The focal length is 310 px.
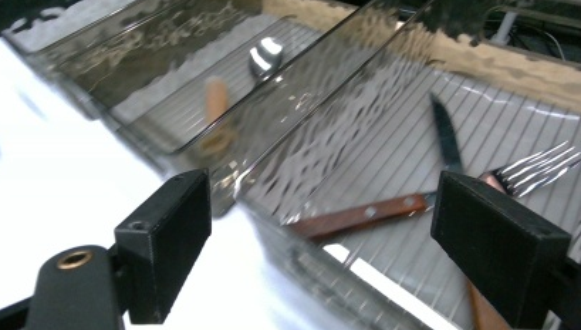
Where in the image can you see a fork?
[543, 167]

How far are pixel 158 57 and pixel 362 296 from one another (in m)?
0.306

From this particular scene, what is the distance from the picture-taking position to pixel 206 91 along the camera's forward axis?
0.312 meters

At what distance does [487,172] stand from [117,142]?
0.310 metres

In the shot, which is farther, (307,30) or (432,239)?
(307,30)

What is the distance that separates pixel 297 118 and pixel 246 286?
12.5 cm

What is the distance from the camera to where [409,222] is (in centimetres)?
20.5

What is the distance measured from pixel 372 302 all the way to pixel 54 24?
0.452 m

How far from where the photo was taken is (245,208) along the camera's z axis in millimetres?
142

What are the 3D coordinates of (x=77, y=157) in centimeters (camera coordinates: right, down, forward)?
(-19.4, -0.7, 27.8)

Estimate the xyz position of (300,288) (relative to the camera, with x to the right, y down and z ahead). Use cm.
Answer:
(0.6, 7.5, 18.8)

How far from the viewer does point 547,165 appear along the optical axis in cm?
22.1

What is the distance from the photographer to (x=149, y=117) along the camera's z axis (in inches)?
11.74

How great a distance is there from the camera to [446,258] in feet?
0.620

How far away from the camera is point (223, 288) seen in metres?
0.193

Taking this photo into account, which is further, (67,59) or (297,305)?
(67,59)

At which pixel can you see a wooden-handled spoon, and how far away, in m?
(266, 54), 0.301 m

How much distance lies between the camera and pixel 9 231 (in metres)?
0.237

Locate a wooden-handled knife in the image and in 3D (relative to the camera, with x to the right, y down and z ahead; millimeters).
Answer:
(374, 212), at (55, 31, 202)
